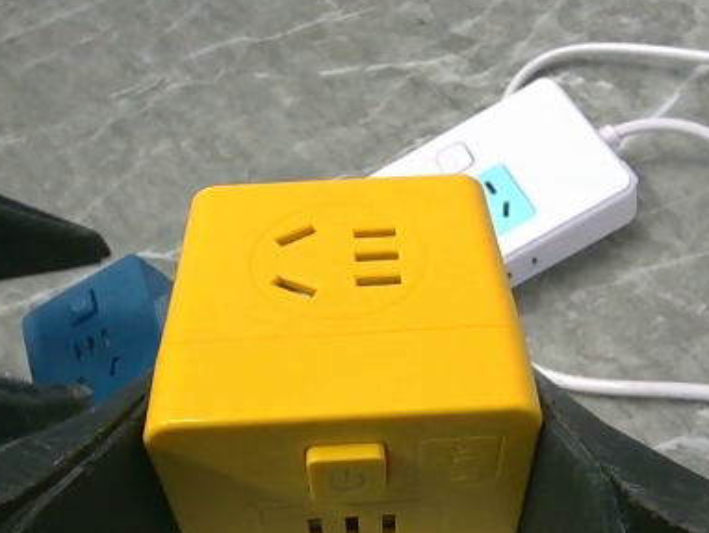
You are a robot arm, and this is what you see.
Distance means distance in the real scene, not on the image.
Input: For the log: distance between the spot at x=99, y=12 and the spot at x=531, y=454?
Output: Somewhere around 52.4 centimeters.
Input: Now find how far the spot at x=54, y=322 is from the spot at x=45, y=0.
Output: About 36.4 centimeters.
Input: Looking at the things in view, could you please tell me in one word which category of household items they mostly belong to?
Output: Electrical
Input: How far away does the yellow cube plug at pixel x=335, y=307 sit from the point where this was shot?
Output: Maybe 11.9 centimeters.
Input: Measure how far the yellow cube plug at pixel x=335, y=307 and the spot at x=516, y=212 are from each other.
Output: 22.0 centimeters
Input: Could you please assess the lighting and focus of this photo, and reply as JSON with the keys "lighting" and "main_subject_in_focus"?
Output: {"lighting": "bright", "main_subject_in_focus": true}
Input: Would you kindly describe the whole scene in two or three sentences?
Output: A yellow cube-shaped power socket is held close to the camera between dark gripper fingers. Behind it, a blue socket block and a white power strip with a light blue socket panel rest on a grey, marble-patterned surface. White cables run off towards the right side of the view.
